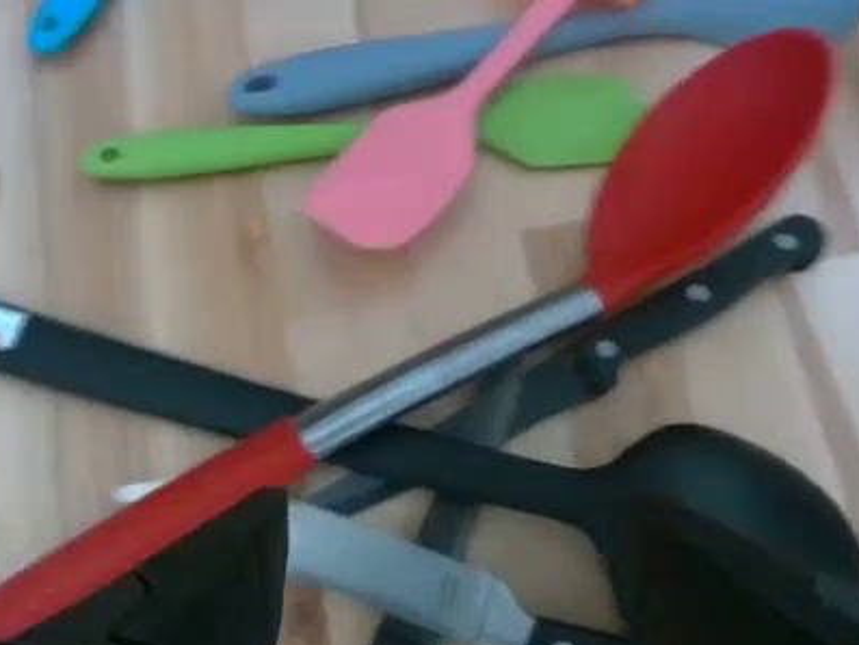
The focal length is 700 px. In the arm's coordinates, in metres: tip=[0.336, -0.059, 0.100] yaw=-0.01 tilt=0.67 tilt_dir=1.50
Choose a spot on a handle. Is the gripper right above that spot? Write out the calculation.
Handle: pixel (206, 150)
Spot straight below the gripper: (409, 572)
Gap right in the image ≈ -0.071 m
Gap up in the image ≈ 0.144 m
Image right, in the arm's axes = (cos(yaw), sin(yaw)) = (cos(-0.01), sin(-0.01)) = (1.000, -0.010)
Image up, in the arm's axes = (-sin(yaw), cos(yaw)) = (0.010, 1.000)
Move = gap right · image right + gap up · image up = -0.071 · (1.000, -0.010) + 0.144 · (0.010, 1.000) = (-0.070, 0.145) m
Target = tip + move = (0.336, -0.059) + (-0.070, 0.145) = (0.266, 0.086) m
Distance to move = √((-0.070)² + 0.145²) = 0.161 m
Lined up (within 0.02 m)? 0.161 ≥ 0.02, so no
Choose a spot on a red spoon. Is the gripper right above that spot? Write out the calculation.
Red spoon: pixel (717, 148)
Spot straight below the gripper: (409, 572)
Gap right in the image ≈ 0.106 m
Gap up in the image ≈ 0.139 m
Image right, in the arm's axes = (cos(yaw), sin(yaw)) = (cos(-0.01), sin(-0.01)) = (1.000, -0.010)
Image up, in the arm's axes = (-sin(yaw), cos(yaw)) = (0.010, 1.000)
Move = gap right · image right + gap up · image up = 0.106 · (1.000, -0.010) + 0.139 · (0.010, 1.000) = (0.107, 0.138) m
Target = tip + move = (0.336, -0.059) + (0.107, 0.138) = (0.443, 0.079) m
Distance to move = √(0.107² + 0.138²) = 0.175 m
Lined up (within 0.02 m)? 0.175 ≥ 0.02, so no
